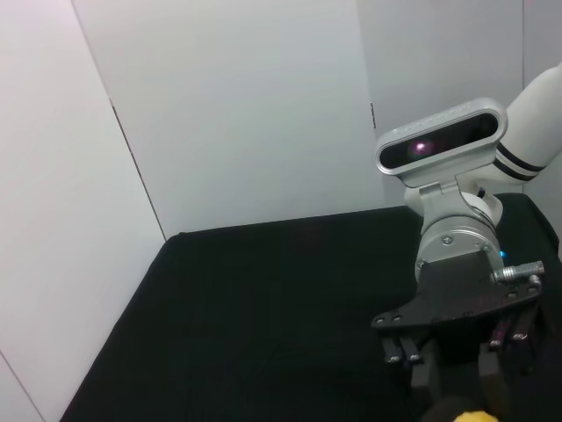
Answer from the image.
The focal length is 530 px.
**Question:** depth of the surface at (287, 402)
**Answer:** 555 millimetres

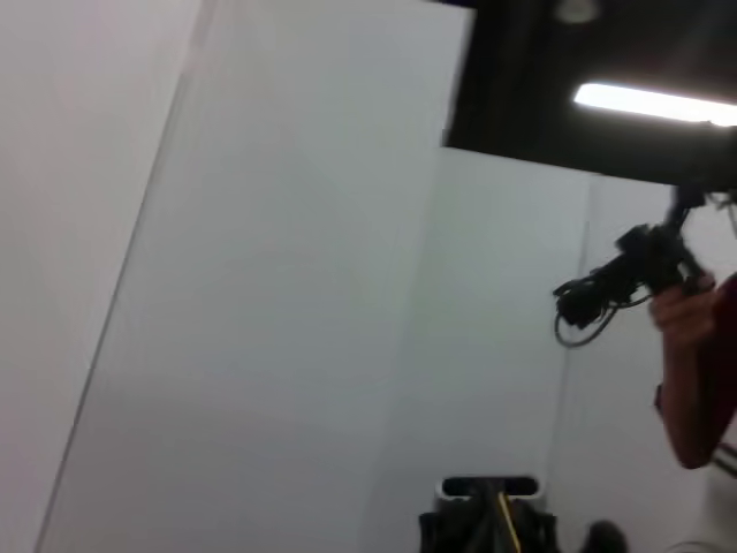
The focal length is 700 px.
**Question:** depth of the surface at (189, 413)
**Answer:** 907 millimetres

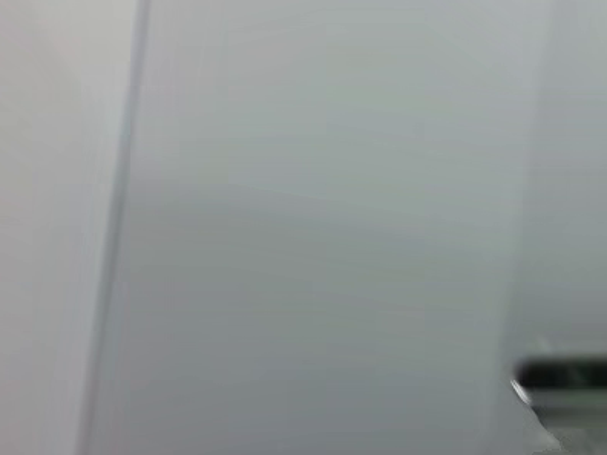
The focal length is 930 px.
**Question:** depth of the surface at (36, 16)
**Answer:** 746 millimetres

